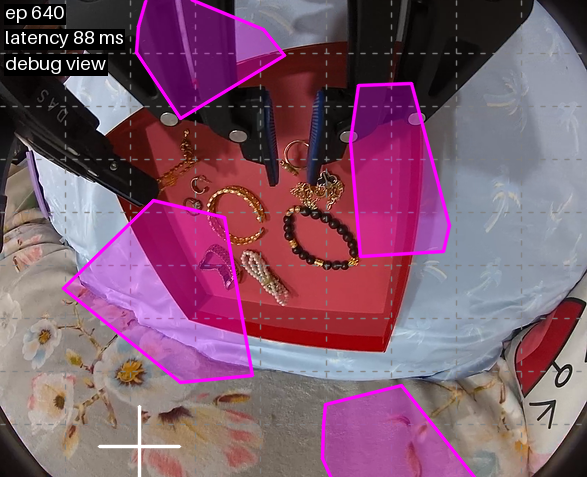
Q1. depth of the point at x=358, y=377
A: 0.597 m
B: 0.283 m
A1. B

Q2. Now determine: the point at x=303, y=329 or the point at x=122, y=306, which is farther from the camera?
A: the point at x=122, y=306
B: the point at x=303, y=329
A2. A

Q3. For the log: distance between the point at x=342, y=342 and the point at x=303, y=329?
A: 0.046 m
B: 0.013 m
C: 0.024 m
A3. A

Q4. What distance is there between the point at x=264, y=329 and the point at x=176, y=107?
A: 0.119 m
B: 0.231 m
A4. B

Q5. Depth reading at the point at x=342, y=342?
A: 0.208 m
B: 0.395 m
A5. A

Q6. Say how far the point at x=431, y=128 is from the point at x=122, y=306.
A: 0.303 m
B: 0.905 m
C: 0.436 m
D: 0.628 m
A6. D

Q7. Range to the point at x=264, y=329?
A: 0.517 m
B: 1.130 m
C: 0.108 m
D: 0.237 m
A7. D

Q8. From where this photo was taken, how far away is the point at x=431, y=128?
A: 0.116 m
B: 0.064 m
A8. A

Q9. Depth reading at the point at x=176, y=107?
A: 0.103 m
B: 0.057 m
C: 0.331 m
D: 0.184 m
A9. B

